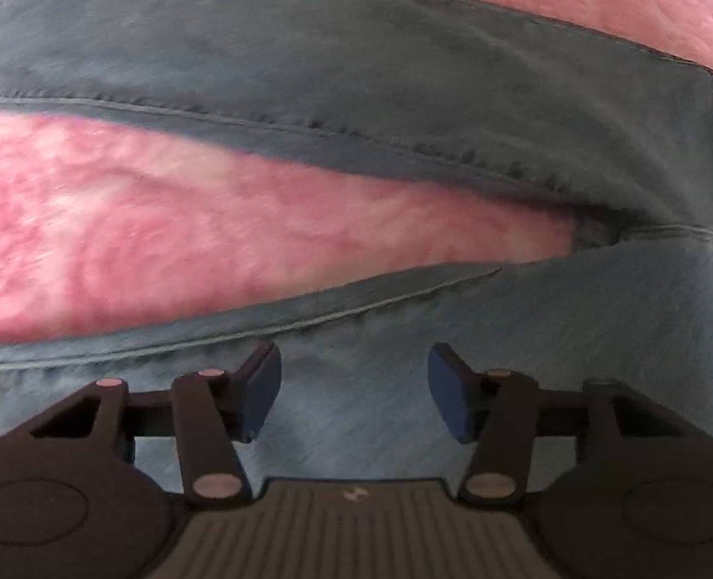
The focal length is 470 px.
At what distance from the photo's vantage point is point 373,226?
273mm

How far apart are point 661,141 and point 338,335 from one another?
0.304m

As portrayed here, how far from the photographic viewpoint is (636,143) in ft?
0.957

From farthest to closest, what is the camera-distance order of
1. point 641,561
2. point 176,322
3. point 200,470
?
point 176,322, point 200,470, point 641,561

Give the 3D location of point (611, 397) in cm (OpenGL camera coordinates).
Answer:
(5.3, -2.4, -8.6)

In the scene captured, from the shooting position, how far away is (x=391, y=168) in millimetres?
282

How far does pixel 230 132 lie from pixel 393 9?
179 millimetres

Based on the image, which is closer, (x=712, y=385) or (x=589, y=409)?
(x=589, y=409)

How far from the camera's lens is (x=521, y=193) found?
10.99 inches

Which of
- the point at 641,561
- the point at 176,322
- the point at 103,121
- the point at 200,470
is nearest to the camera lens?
the point at 641,561

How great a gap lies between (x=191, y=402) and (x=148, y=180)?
0.221 m

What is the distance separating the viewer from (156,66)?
0.292m

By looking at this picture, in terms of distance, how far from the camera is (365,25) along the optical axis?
12.73 inches

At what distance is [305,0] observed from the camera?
0.329 meters

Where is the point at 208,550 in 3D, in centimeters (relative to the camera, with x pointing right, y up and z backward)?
(-1.9, -3.4, -5.1)

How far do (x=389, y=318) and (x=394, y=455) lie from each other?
2.69 inches

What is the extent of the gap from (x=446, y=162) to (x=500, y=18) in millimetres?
187

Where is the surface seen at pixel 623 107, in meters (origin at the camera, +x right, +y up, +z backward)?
(0.221, 0.144, -0.317)

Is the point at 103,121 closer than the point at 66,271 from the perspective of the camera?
No

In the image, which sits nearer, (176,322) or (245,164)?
(176,322)

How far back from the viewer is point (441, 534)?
0.055 metres

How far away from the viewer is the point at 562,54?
337 millimetres

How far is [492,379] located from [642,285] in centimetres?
19.7
